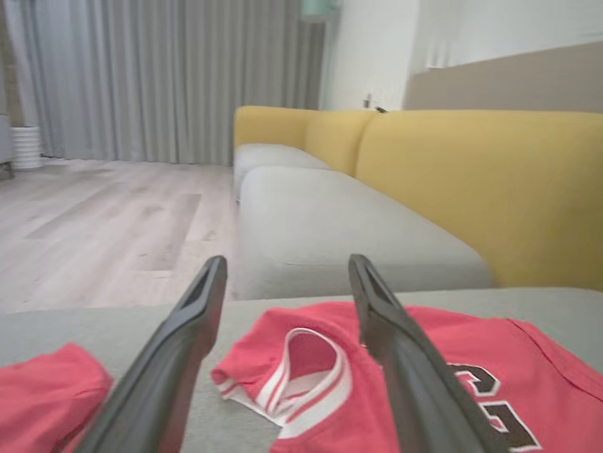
Work out how far the spot at pixel (213, 414) is from the camera's viewpoint.
[A] 2.8 inches [B] 16.3 inches [C] 9.1 inches [D] 5.1 inches
Answer:
C
Tell me the distance from the viewpoint to the spot at pixel (461, 280).
[A] 27.2 inches [B] 46.4 inches [C] 16.0 inches
Answer:
A
Say the depth of the spot at pixel (445, 329).
[A] 13.8 inches [B] 7.2 inches
Answer:
A
Which is further into the scene, the spot at pixel (433, 318) or the spot at pixel (33, 123)?
[A] the spot at pixel (433, 318) [B] the spot at pixel (33, 123)
Answer:
B
